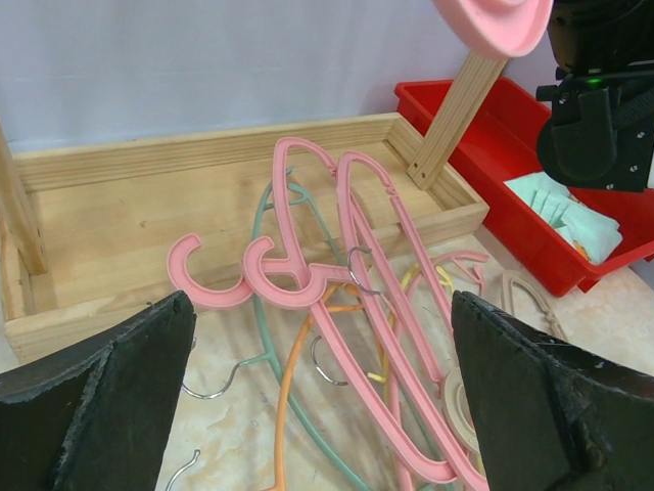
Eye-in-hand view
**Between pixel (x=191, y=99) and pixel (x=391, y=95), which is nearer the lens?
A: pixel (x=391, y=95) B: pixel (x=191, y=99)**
B

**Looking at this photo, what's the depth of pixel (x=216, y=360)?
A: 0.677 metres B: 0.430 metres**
B

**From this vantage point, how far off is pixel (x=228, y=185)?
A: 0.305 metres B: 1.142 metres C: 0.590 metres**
C

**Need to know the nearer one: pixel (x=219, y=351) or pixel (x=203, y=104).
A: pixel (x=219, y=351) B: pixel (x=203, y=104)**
A

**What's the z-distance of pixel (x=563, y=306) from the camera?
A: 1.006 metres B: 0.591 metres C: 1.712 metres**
B

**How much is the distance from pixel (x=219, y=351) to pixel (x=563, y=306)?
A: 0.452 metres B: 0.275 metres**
A

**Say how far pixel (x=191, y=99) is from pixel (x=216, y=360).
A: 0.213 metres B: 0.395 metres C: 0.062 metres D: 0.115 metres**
B

